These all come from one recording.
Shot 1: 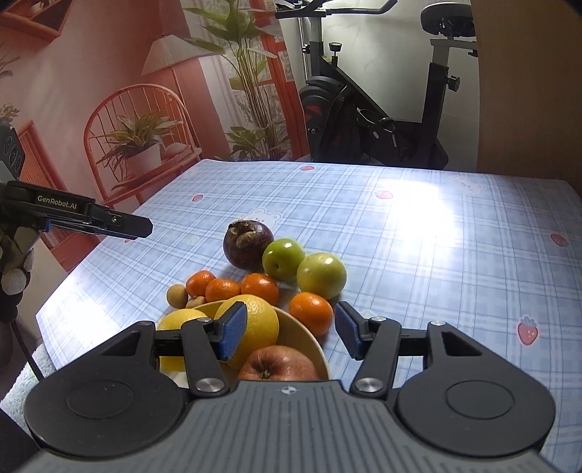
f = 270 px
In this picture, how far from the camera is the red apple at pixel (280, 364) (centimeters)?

~15.4 cm

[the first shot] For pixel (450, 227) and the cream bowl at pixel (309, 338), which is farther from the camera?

Pixel (450, 227)

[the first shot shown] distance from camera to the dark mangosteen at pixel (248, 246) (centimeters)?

~27.3 cm

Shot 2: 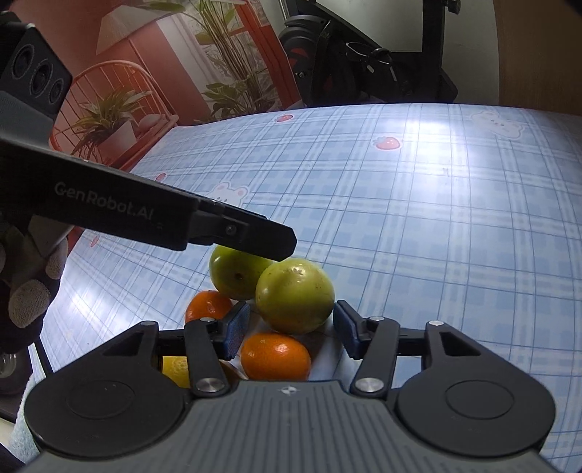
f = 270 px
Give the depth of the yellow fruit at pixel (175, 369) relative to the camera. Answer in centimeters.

~12.0 cm

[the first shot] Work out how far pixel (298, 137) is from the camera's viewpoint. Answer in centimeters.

~116.5 cm

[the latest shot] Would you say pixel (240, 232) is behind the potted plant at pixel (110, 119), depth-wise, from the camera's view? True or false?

False

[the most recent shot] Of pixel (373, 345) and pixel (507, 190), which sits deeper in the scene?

Pixel (507, 190)

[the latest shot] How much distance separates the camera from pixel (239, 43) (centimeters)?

~77.7 cm

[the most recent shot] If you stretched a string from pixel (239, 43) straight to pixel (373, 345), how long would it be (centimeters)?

~103.2 cm

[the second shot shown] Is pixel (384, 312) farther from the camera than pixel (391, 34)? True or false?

False

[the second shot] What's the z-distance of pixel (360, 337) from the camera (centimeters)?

~9.1 cm

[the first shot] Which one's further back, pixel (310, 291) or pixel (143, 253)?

Pixel (143, 253)

